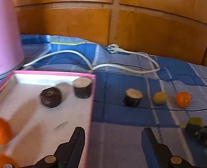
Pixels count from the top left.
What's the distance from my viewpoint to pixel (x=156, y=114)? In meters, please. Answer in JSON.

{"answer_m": 0.265}

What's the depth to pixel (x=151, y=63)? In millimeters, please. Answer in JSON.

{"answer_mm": 431}

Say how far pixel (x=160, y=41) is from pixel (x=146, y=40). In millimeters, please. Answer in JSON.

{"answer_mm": 50}

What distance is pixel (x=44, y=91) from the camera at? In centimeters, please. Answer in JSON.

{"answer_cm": 24.6}

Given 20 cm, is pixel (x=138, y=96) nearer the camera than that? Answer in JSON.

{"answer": false}

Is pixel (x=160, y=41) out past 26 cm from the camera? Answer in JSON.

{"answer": true}

